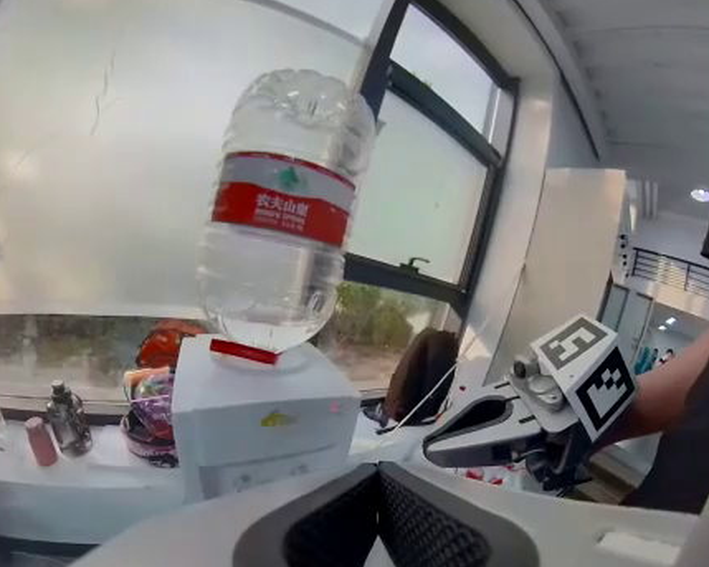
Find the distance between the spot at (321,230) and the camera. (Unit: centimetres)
36.3cm, roughly.
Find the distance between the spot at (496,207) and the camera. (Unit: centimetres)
132.8cm, roughly.
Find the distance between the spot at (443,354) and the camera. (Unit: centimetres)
106.6cm, roughly.
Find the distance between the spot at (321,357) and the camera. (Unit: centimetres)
52.1cm, roughly.
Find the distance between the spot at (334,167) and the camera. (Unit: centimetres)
35.9cm, roughly.
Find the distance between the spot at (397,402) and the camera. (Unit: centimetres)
107.2cm, roughly.
